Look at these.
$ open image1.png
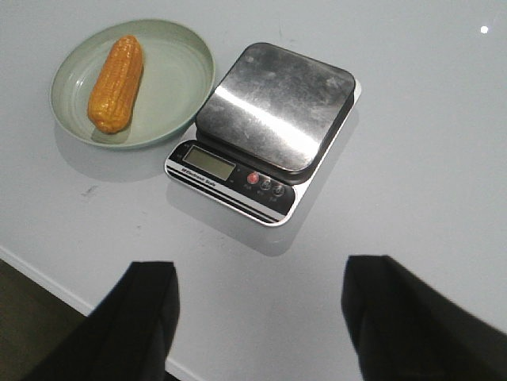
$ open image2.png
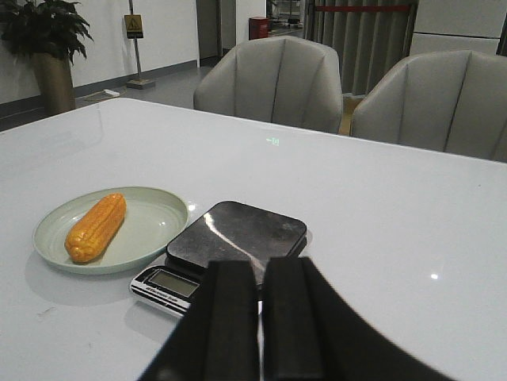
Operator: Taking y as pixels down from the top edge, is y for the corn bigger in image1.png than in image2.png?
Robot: No
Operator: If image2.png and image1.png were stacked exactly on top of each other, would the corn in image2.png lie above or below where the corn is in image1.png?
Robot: Below
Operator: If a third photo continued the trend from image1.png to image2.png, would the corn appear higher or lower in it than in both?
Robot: Lower
